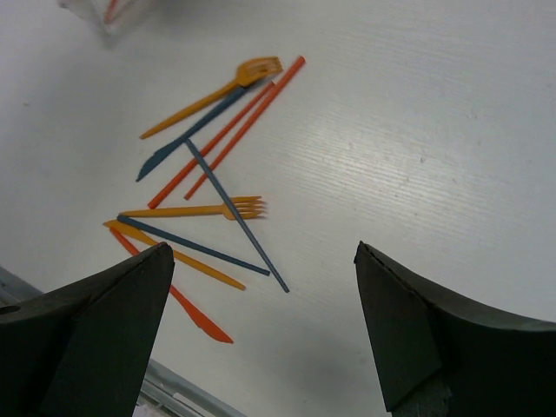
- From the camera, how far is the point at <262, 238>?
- 0.337 metres
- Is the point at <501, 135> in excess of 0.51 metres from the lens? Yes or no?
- no
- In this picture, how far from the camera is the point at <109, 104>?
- 0.406 metres
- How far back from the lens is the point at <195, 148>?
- 0.356 metres
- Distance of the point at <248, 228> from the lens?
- 0.338 metres
